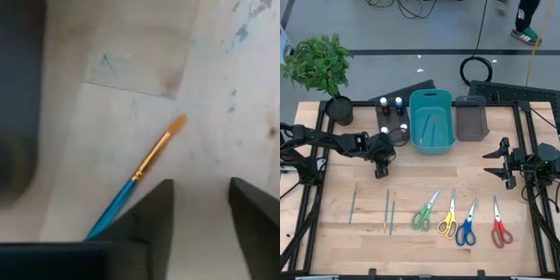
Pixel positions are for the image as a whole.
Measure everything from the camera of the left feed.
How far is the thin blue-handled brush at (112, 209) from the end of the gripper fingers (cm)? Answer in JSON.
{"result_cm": 3.8}
